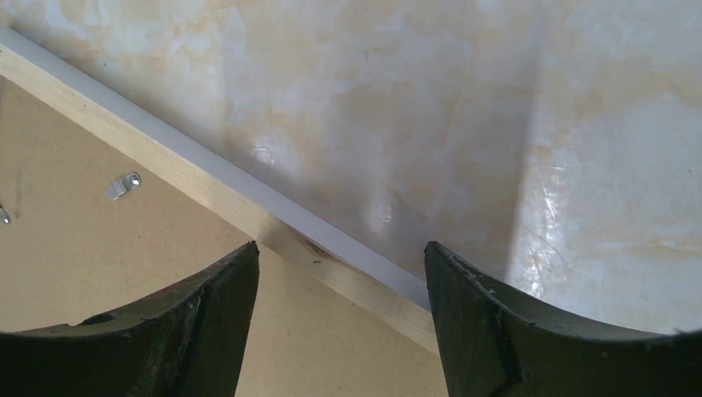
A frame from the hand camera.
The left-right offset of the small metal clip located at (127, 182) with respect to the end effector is 11.6 centimeters to the left.
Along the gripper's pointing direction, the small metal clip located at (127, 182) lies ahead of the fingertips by 5.1 centimeters.
